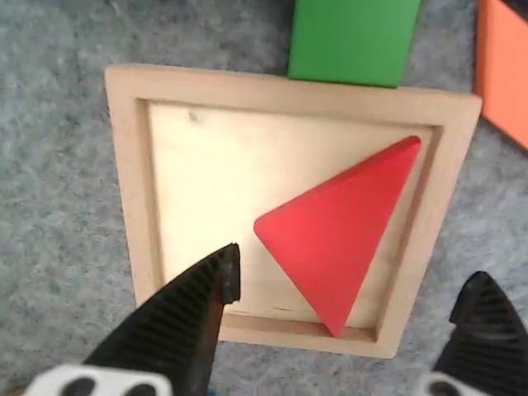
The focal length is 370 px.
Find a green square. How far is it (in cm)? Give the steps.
Position in the image: (353, 37)
Opposite edges: (291, 34), (409, 44)
Size in the image = sqrt((409 - 291)**2 + (44 - 34)**2) = 118 px
Physical size ~ 3.6 cm
Distance = focal length * physical size / size in the image = 370 * 3.6 / 118 = 11.3 cm
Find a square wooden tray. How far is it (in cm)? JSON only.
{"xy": [124, 190], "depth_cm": 14.2}
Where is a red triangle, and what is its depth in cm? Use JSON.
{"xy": [337, 240], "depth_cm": 14.5}
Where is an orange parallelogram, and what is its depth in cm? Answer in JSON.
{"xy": [503, 66], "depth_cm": 11.3}
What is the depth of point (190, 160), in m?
0.14
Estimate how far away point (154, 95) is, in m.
0.12
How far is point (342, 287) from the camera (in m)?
0.16
